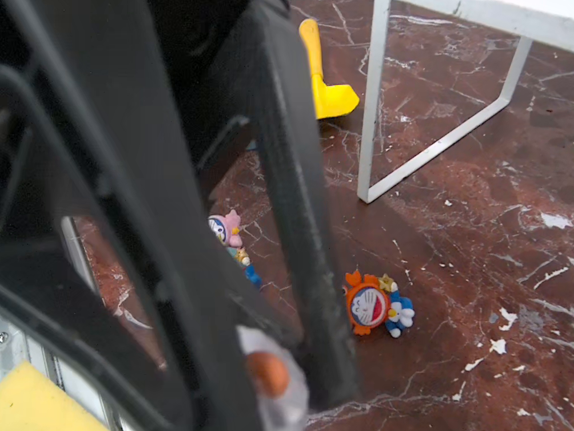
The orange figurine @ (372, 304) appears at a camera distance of 25.4 centimeters.
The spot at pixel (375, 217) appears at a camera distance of 34.4 centimeters.
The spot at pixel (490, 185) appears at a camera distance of 35.8 centimeters.
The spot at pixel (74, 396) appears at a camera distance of 24.8 centimeters.
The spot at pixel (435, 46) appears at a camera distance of 53.8 centimeters.
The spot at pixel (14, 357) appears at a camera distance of 26.9 centimeters.
